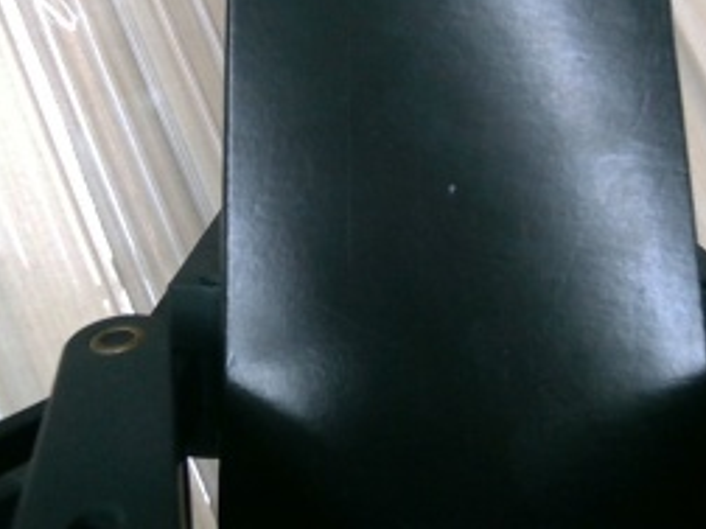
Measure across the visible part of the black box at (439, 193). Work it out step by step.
Real size ≈ 5.3 cm
Edge pixels: (228, 193), (690, 193)
Size in the image = 690 - 228 = 462 px
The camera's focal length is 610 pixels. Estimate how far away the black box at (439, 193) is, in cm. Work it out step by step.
Distance from the camera = focal length × real size / size in the image = 610 × 5.3 / 462 = 7.0 cm
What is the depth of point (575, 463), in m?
0.07
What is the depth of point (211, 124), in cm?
17.1
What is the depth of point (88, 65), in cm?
17.0
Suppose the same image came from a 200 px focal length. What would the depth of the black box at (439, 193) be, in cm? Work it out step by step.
Distance from the camera = focal length × real size / size in the image = 200 × 5.3 / 462 = 2.3 cm
